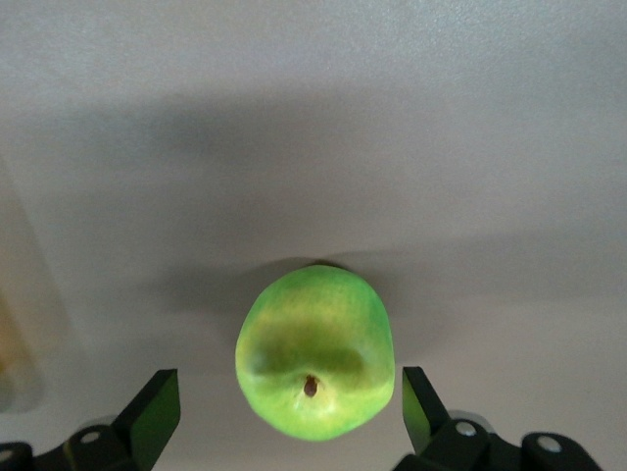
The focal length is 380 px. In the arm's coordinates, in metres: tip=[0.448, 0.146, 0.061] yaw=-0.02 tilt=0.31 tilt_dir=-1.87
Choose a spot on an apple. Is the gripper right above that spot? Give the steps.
Apple: at (313, 365)
Going straight down, the gripper lands at: (291, 371)
Gap right in the picture ≈ 0.010 m
Gap up in the picture ≈ 0.004 m
Picture right, in the arm's axes = (cos(yaw), sin(yaw)) = (cos(-0.02), sin(-0.02)) = (1.000, -0.020)
Picture up, in the arm's axes = (-sin(yaw), cos(yaw)) = (0.020, 1.000)
Move = gap right × picture right + gap up × picture up = 0.010 × (1.000, -0.020) + 0.004 × (0.020, 1.000) = (0.010, 0.004) m
Target = tip + move = (0.448, 0.146) + (0.010, 0.004) = (0.458, 0.150) m
Length of the move = √(0.010² + 0.004²) = 0.011 m
Lined up (within 0.02 m)? 0.011 < 0.02, so yes
